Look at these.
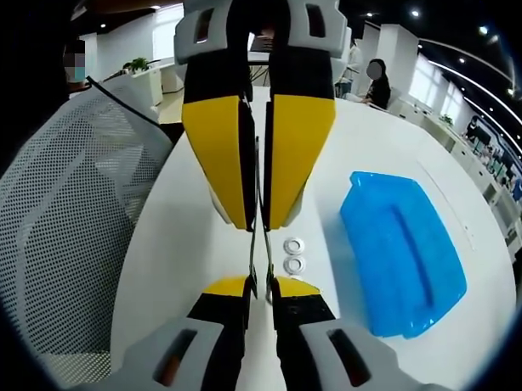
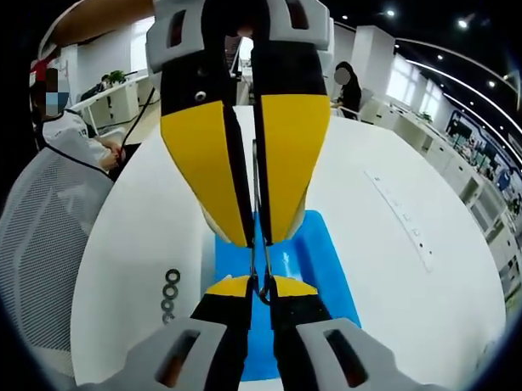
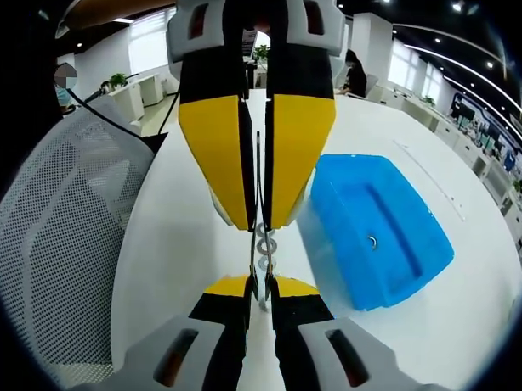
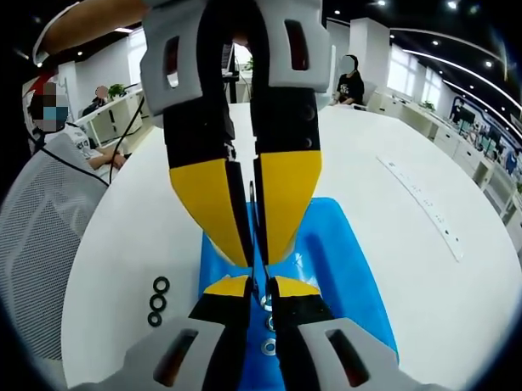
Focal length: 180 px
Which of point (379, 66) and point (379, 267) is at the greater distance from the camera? point (379, 66)
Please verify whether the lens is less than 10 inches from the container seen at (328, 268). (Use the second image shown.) Yes
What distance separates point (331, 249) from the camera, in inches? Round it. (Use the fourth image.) 6
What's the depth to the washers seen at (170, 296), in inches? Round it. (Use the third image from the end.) 6
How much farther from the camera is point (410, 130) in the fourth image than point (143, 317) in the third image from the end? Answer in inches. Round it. 18
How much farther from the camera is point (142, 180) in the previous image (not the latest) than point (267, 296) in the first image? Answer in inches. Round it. 5
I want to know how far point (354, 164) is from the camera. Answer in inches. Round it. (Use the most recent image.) 12
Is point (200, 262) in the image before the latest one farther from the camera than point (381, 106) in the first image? No
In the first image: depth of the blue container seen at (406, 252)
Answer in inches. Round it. 6
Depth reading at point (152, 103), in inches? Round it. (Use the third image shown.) 124
